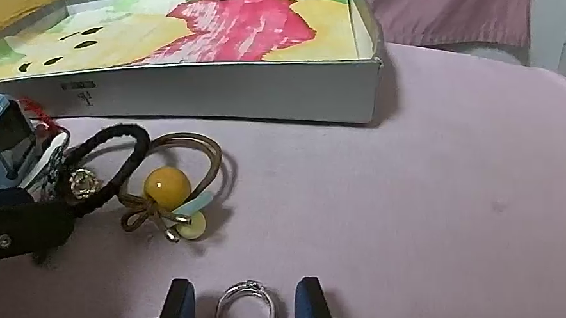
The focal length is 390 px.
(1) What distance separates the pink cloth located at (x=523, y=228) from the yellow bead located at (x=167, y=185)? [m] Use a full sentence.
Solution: The distance of the pink cloth located at (x=523, y=228) from the yellow bead located at (x=167, y=185) is about 0.152 metres.
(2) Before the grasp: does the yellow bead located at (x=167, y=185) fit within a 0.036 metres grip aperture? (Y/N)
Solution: Y.
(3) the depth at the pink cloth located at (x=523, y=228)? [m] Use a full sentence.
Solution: Judging by eye, the pink cloth located at (x=523, y=228) is 0.139 metres from the camera.
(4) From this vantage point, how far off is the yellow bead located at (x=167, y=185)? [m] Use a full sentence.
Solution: From where the picture was taken, the yellow bead located at (x=167, y=185) is about 0.145 metres away.
